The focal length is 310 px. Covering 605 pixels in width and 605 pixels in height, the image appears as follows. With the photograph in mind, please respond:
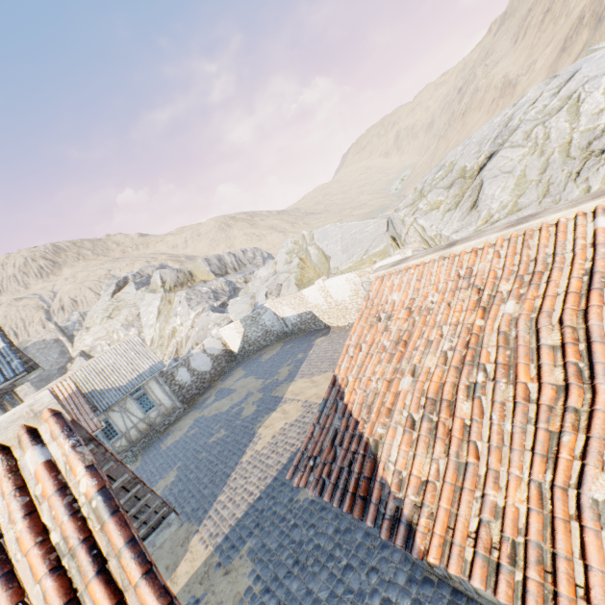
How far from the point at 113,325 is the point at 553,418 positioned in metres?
53.6

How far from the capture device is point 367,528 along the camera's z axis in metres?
6.70

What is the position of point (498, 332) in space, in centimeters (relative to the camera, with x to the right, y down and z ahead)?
(230, 35, 362)

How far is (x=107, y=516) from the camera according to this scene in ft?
6.65

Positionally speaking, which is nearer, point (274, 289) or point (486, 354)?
point (486, 354)

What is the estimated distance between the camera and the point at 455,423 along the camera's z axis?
330cm

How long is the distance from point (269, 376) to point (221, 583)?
440 inches

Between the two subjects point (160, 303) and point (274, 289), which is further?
point (160, 303)

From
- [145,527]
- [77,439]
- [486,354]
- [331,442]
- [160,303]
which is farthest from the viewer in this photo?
[160,303]

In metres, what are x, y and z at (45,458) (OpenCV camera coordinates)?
(-1.91, 1.16, 2.28)

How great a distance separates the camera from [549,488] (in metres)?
2.47

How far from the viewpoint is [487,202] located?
11.3 metres

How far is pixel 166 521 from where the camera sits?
5.26m

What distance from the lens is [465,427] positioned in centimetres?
325

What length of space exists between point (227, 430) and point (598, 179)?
55.2 ft

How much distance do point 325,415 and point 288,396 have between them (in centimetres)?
1008

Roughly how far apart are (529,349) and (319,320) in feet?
58.2

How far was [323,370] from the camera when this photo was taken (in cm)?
1501

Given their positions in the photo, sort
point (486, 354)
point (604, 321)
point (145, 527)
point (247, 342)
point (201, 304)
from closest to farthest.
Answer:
1. point (604, 321)
2. point (486, 354)
3. point (145, 527)
4. point (247, 342)
5. point (201, 304)

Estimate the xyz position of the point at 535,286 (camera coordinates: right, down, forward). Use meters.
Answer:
(2.75, -0.19, 3.66)

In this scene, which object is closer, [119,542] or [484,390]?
[119,542]

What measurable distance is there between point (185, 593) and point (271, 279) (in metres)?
26.1

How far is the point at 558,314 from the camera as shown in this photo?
10.8 feet
